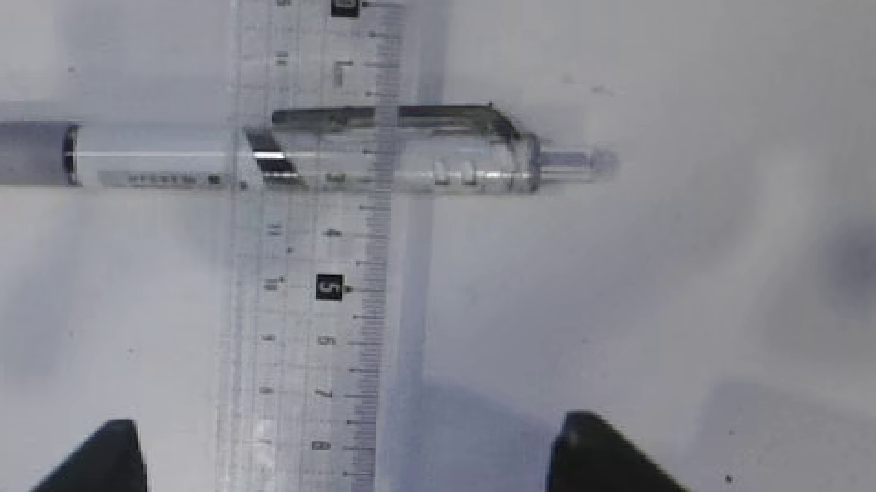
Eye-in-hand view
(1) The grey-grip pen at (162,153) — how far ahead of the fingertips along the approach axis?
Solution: The grey-grip pen at (162,153): 5.7 cm.
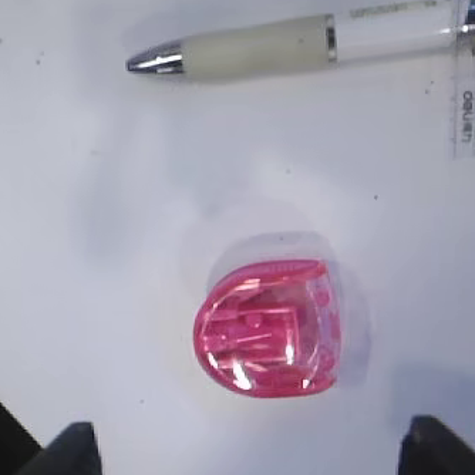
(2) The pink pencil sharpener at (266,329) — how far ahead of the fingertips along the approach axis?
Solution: The pink pencil sharpener at (266,329): 7.0 cm.
